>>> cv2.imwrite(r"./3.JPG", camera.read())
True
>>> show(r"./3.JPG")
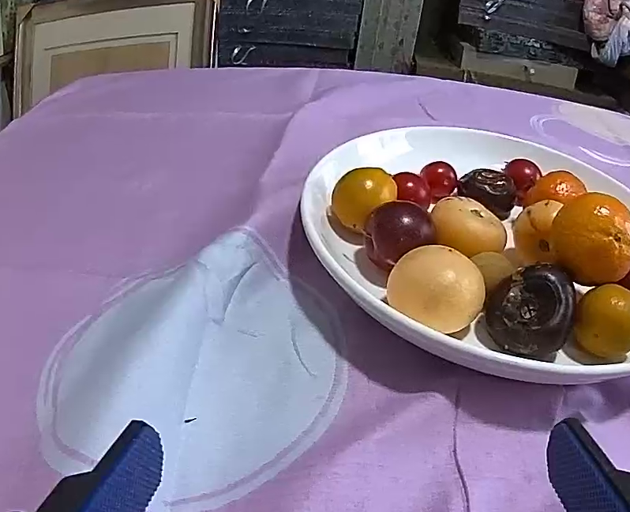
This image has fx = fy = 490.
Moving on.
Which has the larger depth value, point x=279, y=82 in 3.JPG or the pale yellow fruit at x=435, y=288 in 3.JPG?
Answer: point x=279, y=82 in 3.JPG
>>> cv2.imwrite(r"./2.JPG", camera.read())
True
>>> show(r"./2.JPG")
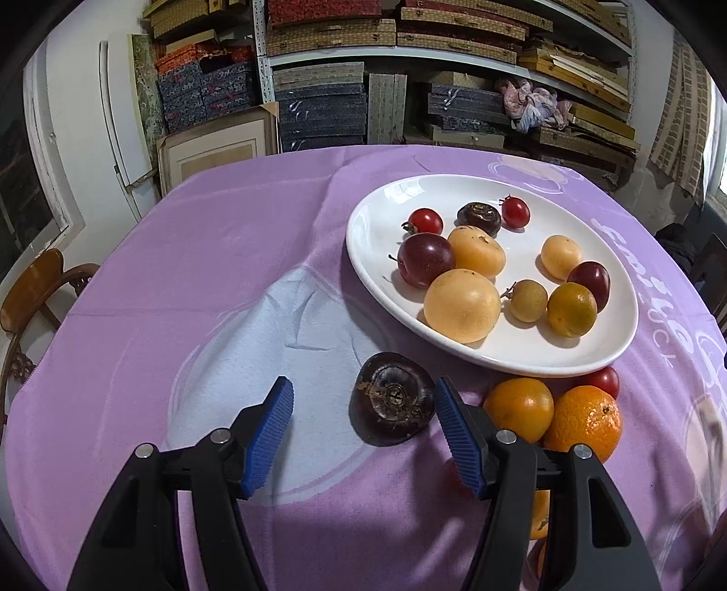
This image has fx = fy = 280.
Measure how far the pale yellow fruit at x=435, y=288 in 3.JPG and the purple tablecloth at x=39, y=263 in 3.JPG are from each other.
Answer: about 0.25 m
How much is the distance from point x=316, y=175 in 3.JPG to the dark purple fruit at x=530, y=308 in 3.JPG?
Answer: about 0.15 m
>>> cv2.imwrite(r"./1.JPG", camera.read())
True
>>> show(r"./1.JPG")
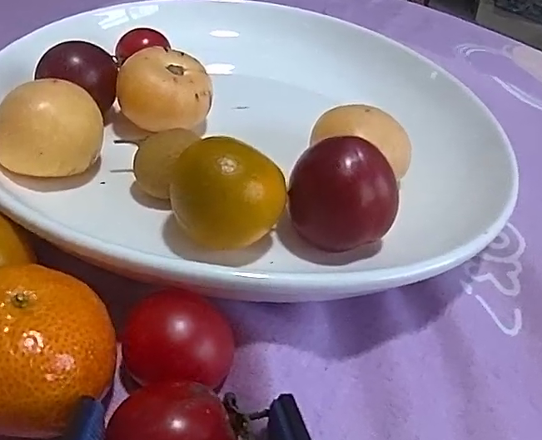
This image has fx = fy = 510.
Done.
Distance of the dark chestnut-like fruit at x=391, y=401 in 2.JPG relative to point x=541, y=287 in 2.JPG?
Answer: about 0.13 m
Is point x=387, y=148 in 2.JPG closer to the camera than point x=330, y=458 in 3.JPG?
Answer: no
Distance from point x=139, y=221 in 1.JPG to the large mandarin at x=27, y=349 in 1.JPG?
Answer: about 0.09 m
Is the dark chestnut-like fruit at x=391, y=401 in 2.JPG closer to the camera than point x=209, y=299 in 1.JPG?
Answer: yes
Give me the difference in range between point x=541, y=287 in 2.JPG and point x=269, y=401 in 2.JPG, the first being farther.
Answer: about 0.07 m
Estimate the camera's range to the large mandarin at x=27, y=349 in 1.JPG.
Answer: about 0.11 m
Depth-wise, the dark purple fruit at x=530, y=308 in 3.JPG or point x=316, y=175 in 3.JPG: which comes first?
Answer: the dark purple fruit at x=530, y=308 in 3.JPG
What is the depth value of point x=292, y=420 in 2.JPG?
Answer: about 0.14 m
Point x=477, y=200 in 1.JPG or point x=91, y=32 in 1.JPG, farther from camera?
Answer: point x=91, y=32 in 1.JPG
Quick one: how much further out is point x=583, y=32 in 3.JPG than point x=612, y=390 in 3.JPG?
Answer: about 0.92 m
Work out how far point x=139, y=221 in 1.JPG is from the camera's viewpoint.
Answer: about 0.19 m
